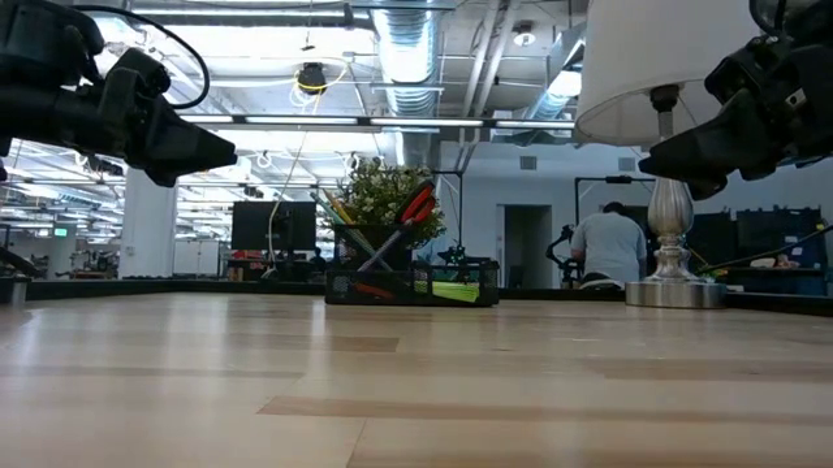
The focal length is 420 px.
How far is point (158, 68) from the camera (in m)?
0.434
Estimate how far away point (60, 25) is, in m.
0.406
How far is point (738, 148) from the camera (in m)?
0.342
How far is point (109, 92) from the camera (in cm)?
35.3
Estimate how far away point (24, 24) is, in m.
0.398
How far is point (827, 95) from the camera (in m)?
0.283
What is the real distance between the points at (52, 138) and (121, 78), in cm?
11.8
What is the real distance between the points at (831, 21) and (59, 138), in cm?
69.7
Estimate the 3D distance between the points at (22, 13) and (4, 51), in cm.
4.5
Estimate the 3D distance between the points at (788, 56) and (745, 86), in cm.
8.4
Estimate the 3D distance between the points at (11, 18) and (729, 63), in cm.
66.8
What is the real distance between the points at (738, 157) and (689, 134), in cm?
4.1
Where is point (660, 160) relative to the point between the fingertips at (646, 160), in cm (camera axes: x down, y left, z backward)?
0.3, -0.3, 1.8
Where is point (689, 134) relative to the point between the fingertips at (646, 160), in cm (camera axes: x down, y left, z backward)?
-1.8, -2.3, 2.5
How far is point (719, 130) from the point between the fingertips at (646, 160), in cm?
5.7
